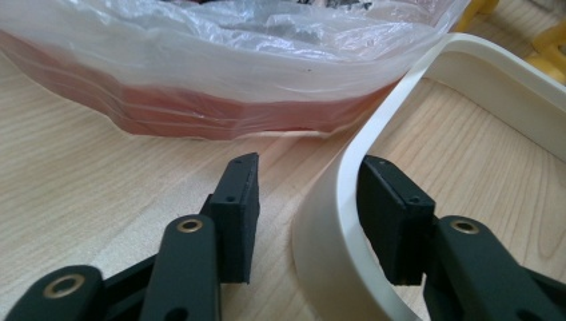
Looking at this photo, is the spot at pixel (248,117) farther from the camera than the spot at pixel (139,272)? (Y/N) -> Y
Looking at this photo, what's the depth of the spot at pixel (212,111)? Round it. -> Looking through the camera, the spot at pixel (212,111) is about 12 centimetres away.
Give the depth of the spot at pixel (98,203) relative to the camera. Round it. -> The spot at pixel (98,203) sits 10 centimetres from the camera.
